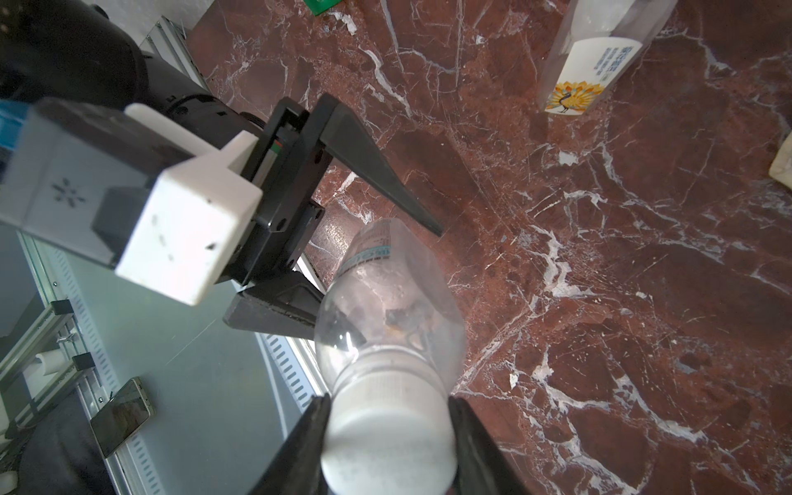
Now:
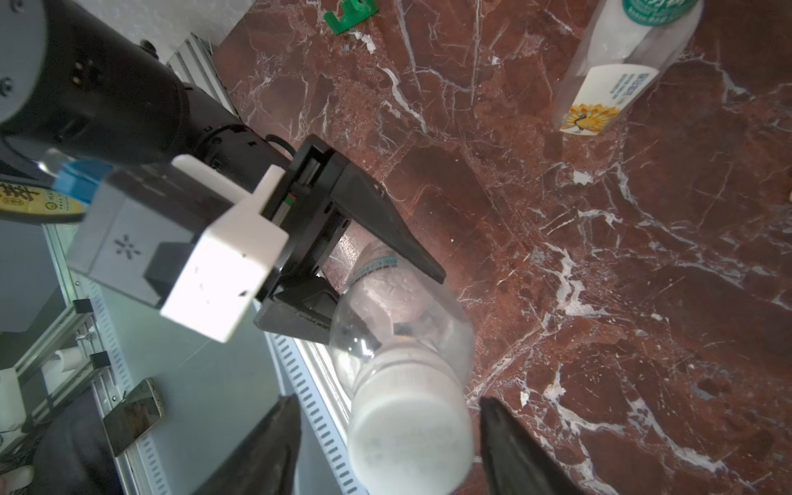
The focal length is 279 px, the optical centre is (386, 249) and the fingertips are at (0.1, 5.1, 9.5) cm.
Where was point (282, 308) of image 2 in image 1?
[252, 304]
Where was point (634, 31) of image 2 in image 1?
[617, 3]
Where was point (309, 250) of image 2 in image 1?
[286, 237]
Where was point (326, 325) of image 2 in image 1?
[303, 318]
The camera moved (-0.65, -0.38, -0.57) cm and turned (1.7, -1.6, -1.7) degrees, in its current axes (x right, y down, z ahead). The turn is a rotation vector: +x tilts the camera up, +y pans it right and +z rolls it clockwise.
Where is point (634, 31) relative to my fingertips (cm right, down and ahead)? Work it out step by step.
Match in image 1: (617, 3)
Lens distortion: small, but non-square pixels can throw off triangulation
Depth ~ 18.9 cm
Right of the camera ~ 16.9 cm
Down from the camera ~ -13.8 cm
From the fingertips = (right, down, depth) - fingertips = (16.9, -13.8, 18.9) - (0.1, 5.1, 9.5) = (16.8, -18.9, 9.4) cm
Would the fingertips close on that exact spot? no
